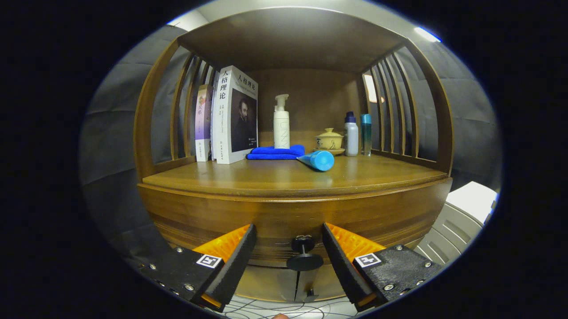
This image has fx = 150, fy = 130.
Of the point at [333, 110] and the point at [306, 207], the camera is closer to the point at [306, 207].
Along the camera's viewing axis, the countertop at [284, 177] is 185 millimetres out.
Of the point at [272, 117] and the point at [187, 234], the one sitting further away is the point at [272, 117].
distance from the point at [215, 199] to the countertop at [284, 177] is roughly 89 millimetres
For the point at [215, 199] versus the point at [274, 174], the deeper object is the point at [274, 174].
